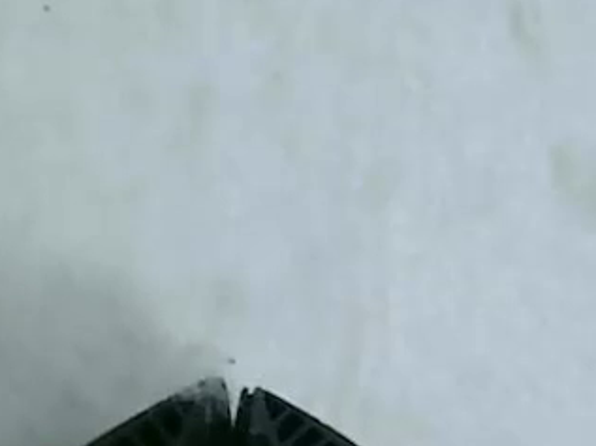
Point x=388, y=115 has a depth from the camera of 153 mm.
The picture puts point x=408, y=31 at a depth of 156 mm.
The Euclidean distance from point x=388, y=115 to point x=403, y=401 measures 51 mm.
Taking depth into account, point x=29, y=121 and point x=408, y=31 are 69 mm apart.
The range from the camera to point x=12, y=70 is 131 mm.
